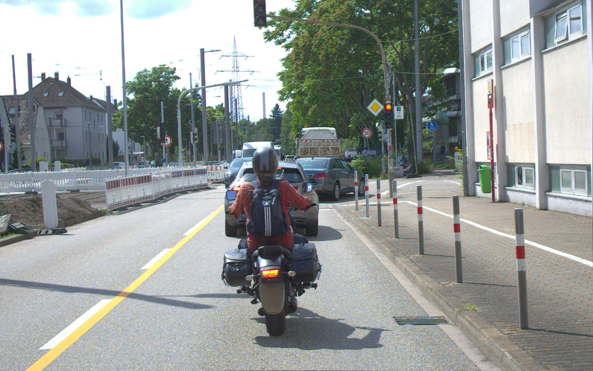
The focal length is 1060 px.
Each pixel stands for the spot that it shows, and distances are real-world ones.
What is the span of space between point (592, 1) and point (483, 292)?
1100cm

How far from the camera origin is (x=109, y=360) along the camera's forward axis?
26.9 feet

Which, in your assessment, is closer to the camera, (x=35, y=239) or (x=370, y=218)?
(x=35, y=239)

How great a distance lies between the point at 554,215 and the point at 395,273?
835 centimetres

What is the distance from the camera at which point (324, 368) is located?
7954 millimetres

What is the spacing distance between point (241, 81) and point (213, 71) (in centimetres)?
1129

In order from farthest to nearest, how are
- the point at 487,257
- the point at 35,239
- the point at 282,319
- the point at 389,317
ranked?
the point at 35,239
the point at 487,257
the point at 389,317
the point at 282,319

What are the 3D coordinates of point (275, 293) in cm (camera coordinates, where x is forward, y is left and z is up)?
(859, 16, -90)

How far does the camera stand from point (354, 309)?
11006 millimetres

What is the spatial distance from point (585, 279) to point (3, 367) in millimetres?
6452

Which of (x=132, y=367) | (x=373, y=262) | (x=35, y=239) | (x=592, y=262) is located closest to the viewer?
(x=132, y=367)

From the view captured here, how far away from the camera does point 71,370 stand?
7.87 meters

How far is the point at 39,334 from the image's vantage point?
9581mm

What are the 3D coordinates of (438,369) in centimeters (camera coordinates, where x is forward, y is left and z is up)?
(790, -108, -139)

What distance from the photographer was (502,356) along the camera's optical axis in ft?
26.4

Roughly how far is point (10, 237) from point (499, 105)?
1452 cm

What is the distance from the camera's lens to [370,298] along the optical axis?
11.7m

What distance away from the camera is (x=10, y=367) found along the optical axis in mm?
8060

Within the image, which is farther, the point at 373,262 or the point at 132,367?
the point at 373,262

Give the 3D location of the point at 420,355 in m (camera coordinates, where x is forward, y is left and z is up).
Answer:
(8.37, -1.00, -1.36)

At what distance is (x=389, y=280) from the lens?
43.4 feet

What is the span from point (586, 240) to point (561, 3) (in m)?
7.80

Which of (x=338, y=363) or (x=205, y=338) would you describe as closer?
(x=338, y=363)
